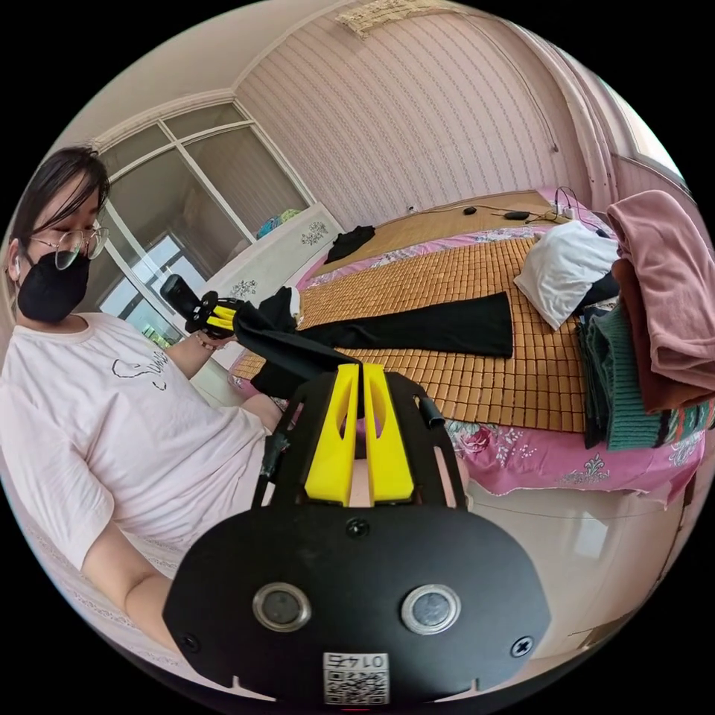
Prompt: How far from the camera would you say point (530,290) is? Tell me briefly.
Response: Depth: 42.5 centimetres.

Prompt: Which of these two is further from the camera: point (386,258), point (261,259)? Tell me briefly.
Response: Farther: point (261,259)

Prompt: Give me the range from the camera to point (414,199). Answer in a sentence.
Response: It's about 152.6 centimetres away.

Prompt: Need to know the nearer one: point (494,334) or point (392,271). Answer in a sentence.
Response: Pretty sure it's point (494,334).

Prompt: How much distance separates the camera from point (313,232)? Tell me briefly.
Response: Approximately 180.6 centimetres.

